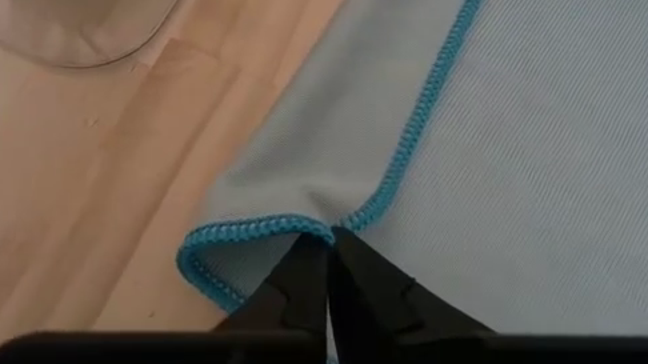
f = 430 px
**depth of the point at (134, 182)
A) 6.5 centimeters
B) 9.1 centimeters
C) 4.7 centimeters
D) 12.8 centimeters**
D) 12.8 centimeters

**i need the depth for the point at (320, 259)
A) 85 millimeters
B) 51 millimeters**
A) 85 millimeters

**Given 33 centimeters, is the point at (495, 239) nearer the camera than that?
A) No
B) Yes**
B) Yes

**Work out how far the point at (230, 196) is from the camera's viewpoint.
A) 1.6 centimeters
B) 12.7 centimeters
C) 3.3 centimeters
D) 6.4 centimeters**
B) 12.7 centimeters

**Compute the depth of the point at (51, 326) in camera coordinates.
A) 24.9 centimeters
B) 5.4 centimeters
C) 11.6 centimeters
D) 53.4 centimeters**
C) 11.6 centimeters

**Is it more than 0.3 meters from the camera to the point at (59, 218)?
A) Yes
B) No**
B) No

